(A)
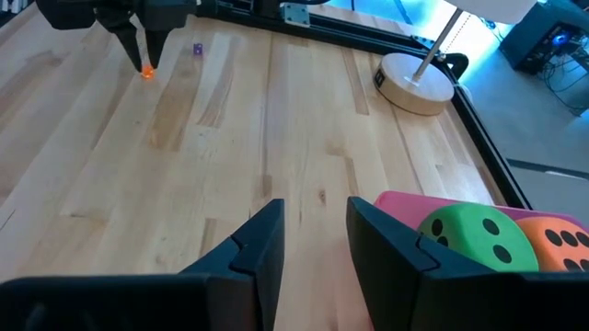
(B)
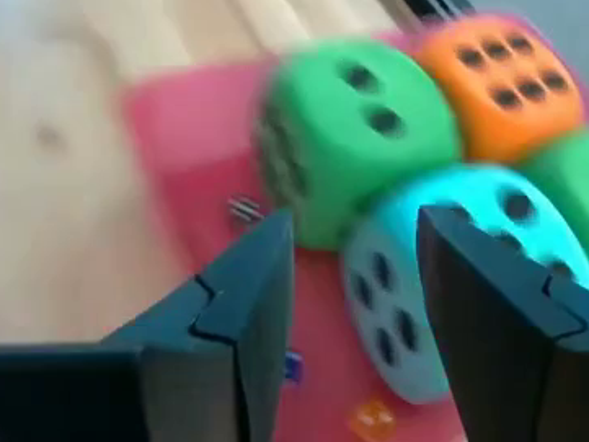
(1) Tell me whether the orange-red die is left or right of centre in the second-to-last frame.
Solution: right
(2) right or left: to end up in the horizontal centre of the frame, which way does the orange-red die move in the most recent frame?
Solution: left
